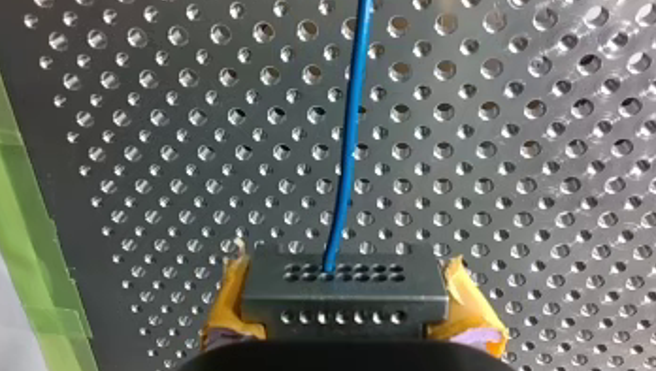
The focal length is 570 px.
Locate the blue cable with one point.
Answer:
(351, 117)

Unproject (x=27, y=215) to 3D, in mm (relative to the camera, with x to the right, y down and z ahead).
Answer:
(-175, 18, 334)

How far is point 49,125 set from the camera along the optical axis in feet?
0.980

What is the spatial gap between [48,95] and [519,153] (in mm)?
234

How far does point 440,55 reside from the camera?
250mm

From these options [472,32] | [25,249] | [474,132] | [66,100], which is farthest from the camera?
[25,249]

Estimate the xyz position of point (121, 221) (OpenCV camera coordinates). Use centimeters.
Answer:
(-11.8, 2.1, 32.6)

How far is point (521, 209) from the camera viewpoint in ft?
0.933

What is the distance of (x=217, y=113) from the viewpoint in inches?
11.06

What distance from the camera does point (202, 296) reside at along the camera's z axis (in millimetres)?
349

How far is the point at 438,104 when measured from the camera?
0.262 metres

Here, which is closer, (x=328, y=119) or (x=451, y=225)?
(x=328, y=119)

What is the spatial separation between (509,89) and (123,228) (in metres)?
0.223

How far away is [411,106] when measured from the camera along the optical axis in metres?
0.264

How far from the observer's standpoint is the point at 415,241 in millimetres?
305

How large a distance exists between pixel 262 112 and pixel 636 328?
0.778 ft

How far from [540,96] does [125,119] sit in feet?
0.660

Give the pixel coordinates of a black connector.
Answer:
(342,279)

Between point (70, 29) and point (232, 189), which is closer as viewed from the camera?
point (70, 29)
